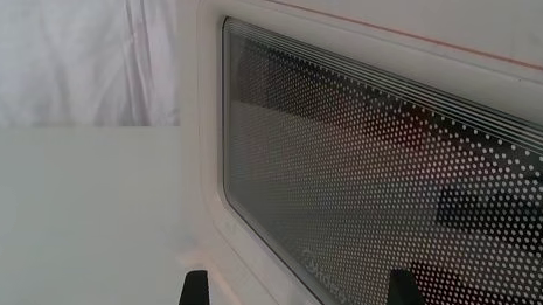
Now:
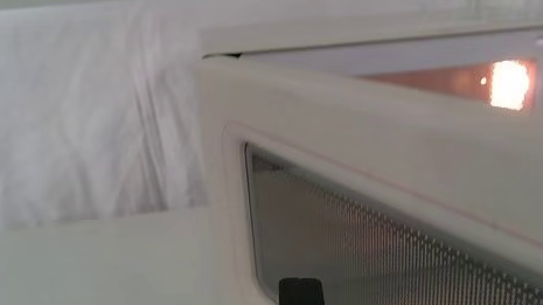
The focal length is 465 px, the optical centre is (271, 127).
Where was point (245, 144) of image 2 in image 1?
[225, 18]
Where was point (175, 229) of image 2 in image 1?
[152, 144]
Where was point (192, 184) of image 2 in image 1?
[178, 103]
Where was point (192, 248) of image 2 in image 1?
[166, 163]
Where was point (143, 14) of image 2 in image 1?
out of view
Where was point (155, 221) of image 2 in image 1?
[133, 134]
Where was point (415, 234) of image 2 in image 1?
[417, 103]
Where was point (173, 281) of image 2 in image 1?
[139, 192]
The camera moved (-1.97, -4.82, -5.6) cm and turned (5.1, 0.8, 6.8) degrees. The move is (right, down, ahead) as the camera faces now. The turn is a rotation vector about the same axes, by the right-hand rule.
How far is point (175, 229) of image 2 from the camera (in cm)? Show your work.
In image 1: (152, 144)
Lens distortion: small
Without the rotation = (152, 144) rotated by (-5.1, -0.8, -6.8) degrees = (149, 200)
Disparity in y = 200 - 229 = -29 px
Pixels from centre = 200 - 127 = 73 px
Depth = (focal length * move down - pixels from centre * move ahead) / disparity = (465 * (-4.82) - 73 * (-5.6)) / (-29) = (-2241.3 - (-408.8)) / (-29) = -1832.5 / (-29) = 63.2 cm
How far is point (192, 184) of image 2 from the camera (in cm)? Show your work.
In image 1: (178, 103)
Lens distortion: small
Without the rotation = (178, 103) rotated by (-5.1, -0.8, -6.8) degrees = (171, 156)
Disparity in y = 156 - 184 = -28 px
Pixels from centre = 156 - 127 = 29 px
Depth = (focal length * move down - pixels from centre * move ahead) / disparity = (465 * (-4.82) - 29 * (-5.6)) / (-28) = (-2241.3 - (-162.4)) / (-28) = -2078.9 / (-28) = 74.2 cm
